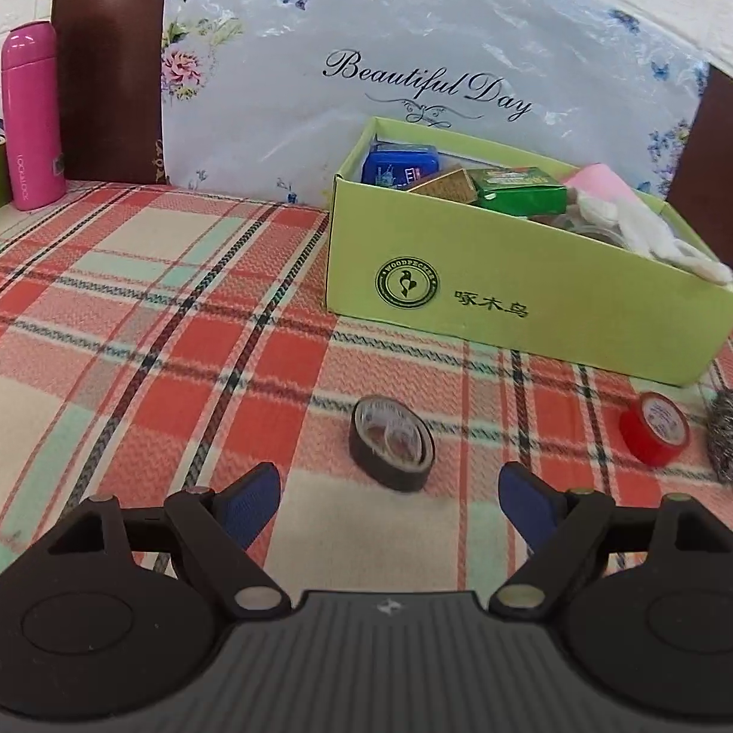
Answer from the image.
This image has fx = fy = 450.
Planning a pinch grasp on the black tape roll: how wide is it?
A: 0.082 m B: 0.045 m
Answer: B: 0.045 m
